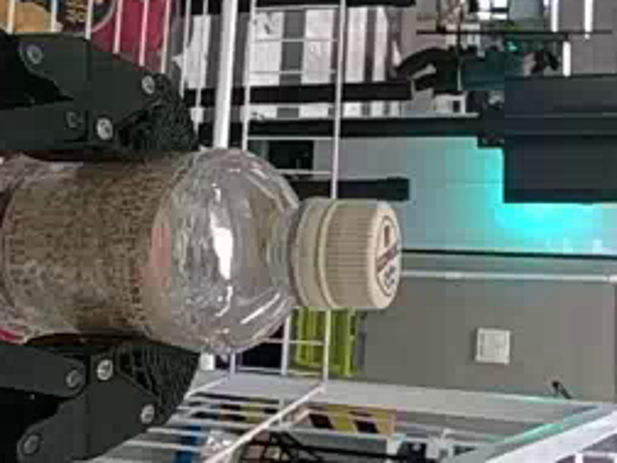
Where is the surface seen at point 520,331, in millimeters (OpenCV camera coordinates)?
(772, 367, 1842)

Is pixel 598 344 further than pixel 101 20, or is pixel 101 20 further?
pixel 598 344

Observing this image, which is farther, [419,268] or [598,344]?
[419,268]

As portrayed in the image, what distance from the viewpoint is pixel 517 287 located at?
186.3 centimetres

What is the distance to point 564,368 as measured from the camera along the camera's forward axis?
1.775 meters

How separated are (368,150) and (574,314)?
1012 mm

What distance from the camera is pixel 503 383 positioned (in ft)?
6.048

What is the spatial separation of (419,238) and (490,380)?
59.5 centimetres

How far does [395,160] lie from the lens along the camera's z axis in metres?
2.114

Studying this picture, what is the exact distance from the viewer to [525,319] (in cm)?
184.1

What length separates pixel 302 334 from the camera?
70.39 inches

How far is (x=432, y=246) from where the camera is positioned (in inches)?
79.56

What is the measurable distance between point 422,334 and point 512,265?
0.430 metres

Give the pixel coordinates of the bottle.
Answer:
[104, 248]

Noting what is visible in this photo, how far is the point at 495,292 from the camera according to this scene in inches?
74.36

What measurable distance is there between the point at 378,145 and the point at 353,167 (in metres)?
0.133

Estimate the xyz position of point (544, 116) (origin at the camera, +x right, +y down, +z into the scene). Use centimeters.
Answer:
(56.7, -27.7, 121.4)

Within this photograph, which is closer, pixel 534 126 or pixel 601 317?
pixel 534 126
